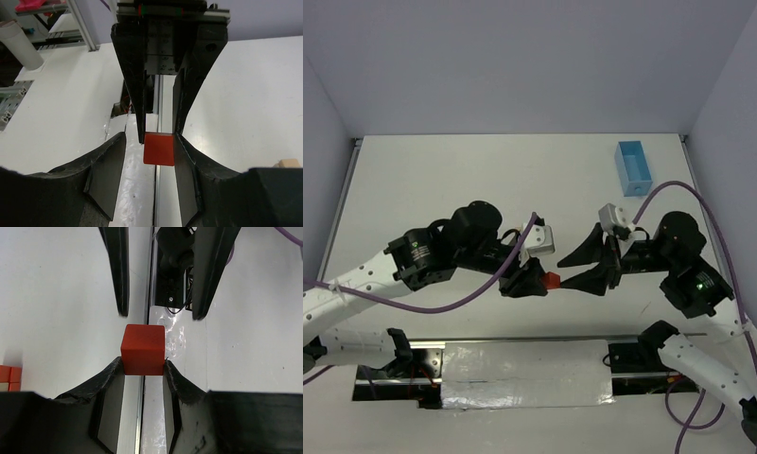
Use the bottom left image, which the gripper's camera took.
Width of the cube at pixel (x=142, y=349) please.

Approximately 3.0 cm.

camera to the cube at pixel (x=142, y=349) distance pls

Somewhere near 12.7 cm.

